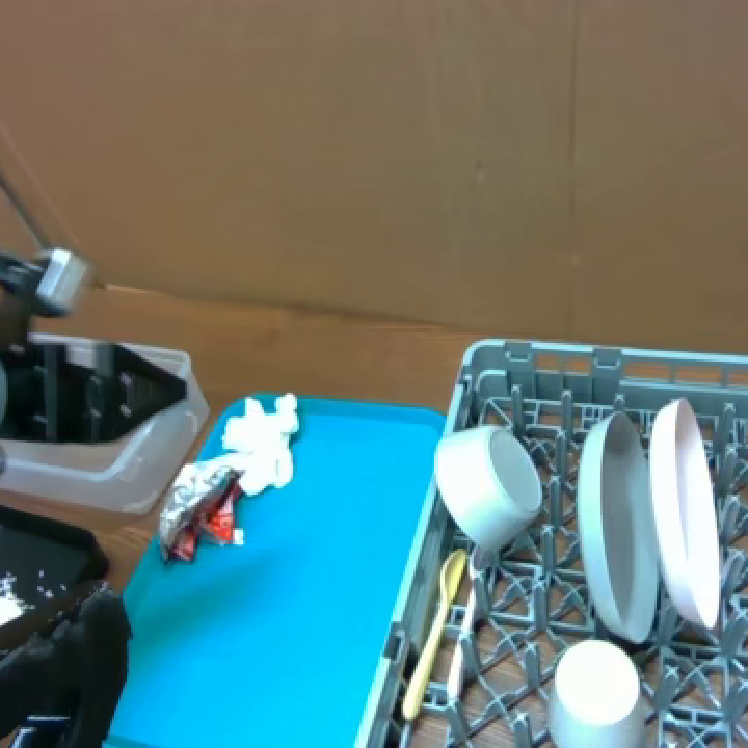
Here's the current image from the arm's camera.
**Question:** am i left of the white plate @ (605, 489)
Reply YES or NO.
**Answer:** YES

**Question:** how far forward along the gripper's axis is the white plate @ (605, 489) relative to the finger tips
In mm, please.
**Answer:** 365mm

